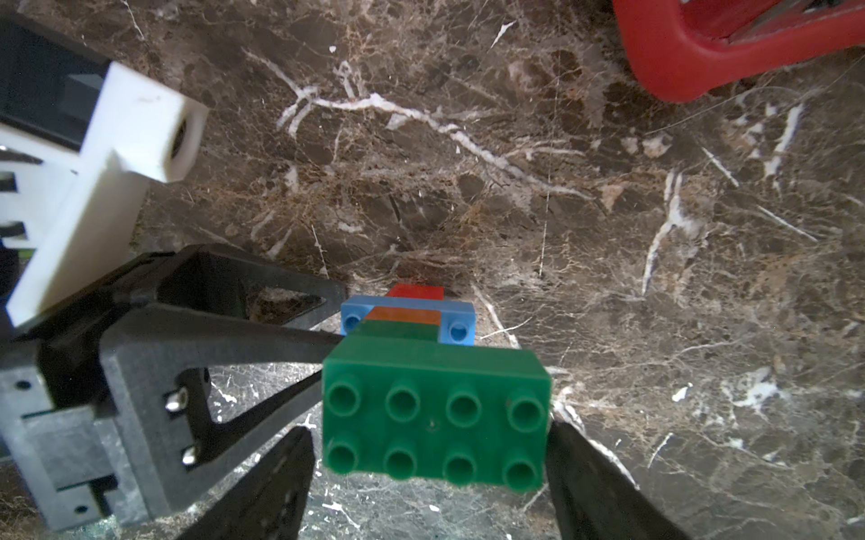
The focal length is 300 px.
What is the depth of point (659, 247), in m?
0.188
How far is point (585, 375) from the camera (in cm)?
20.0
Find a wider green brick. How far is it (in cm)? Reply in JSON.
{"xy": [434, 409], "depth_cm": 8.1}
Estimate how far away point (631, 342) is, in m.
0.195
